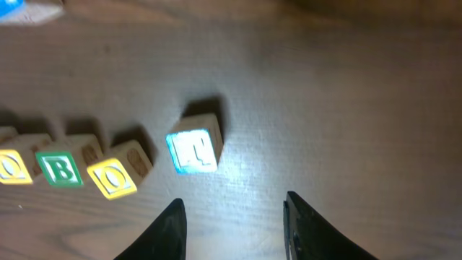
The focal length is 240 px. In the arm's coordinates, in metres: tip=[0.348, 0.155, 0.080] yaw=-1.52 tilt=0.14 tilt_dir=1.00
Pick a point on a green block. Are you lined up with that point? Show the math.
Green block: at (56, 162)
Spot straight below the gripper: (243, 134)
Error right in the image ~ -0.136 m
Error up in the image ~ -0.018 m
Image right, in the arm's axes = (cos(yaw), sin(yaw)) = (cos(-1.52), sin(-1.52)) = (0.051, -0.999)
Image up, in the arm's axes = (-sin(yaw), cos(yaw)) = (0.999, 0.051)
Move = error right * image right + error up * image up = -0.136 * (0.051, -0.999) + (-0.018) * (0.999, 0.051) = (-0.025, 0.135) m
Target = tip + move = (0.348, 0.155) + (-0.025, 0.135) = (0.323, 0.290) m
Distance to move = sqrt((-0.025)**2 + 0.135**2) = 0.137 m
Lined up (within 0.02 m)? 0.137 >= 0.02, so no
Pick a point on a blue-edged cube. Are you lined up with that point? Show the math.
Blue-edged cube: at (195, 141)
Spot straight below the gripper: (243, 134)
Error right in the image ~ -0.029 m
Error up in the image ~ 0.005 m (measured parallel to the ground, though from here the point appears below the landing spot)
Image right, in the arm's axes = (cos(yaw), sin(yaw)) = (cos(-1.52), sin(-1.52)) = (0.051, -0.999)
Image up, in the arm's axes = (-sin(yaw), cos(yaw)) = (0.999, 0.051)
Move = error right * image right + error up * image up = -0.029 * (0.051, -0.999) + 0.005 * (0.999, 0.051) = (0.004, 0.029) m
Target = tip + move = (0.348, 0.155) + (0.004, 0.029) = (0.352, 0.184) m
Distance to move = sqrt(0.004**2 + 0.029**2) = 0.029 m
Lined up (within 0.02 m)? 0.029 >= 0.02, so no
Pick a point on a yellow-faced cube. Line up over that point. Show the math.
Yellow-faced cube: at (118, 173)
Spot straight below the gripper: (243, 134)
Error right in the image ~ -0.088 m
Error up in the image ~ -0.024 m
Image right, in the arm's axes = (cos(yaw), sin(yaw)) = (cos(-1.52), sin(-1.52)) = (0.051, -0.999)
Image up, in the arm's axes = (-sin(yaw), cos(yaw)) = (0.999, 0.051)
Move = error right * image right + error up * image up = -0.088 * (0.051, -0.999) + (-0.024) * (0.999, 0.051) = (-0.028, 0.087) m
Target = tip + move = (0.348, 0.155) + (-0.028, 0.087) = (0.320, 0.242) m
Distance to move = sqrt((-0.028)**2 + 0.087**2) = 0.091 m
Already lined up (within 0.02 m)? 0.091 >= 0.02, so no
